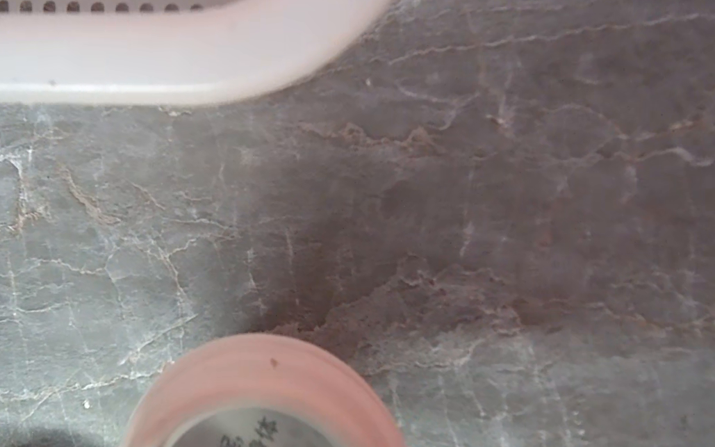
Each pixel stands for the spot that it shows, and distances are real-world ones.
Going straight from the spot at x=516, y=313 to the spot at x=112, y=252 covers 151 mm.
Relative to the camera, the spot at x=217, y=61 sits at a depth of 72 mm.
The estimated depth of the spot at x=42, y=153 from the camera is 163 mm.
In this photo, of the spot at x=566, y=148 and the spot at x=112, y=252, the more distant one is the spot at x=566, y=148.
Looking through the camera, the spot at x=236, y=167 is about 174 mm away.
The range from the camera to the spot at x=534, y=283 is 188 mm.
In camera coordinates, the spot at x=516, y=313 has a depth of 187 mm.
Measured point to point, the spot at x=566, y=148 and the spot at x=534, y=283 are 45 mm apart.
